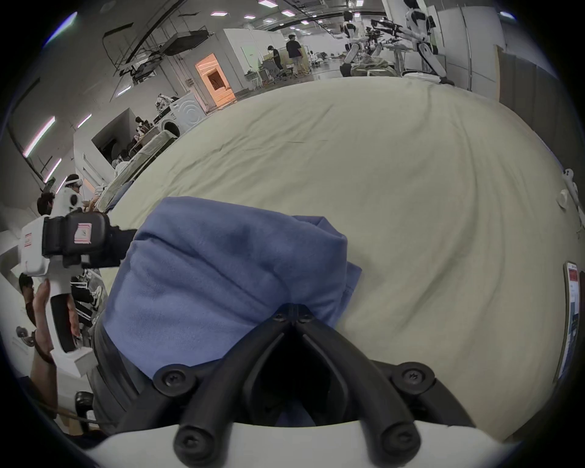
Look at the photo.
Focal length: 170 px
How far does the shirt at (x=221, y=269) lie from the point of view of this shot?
175 millimeters

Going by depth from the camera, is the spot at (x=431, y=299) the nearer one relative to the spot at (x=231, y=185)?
Yes

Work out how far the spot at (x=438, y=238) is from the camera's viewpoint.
105 millimeters

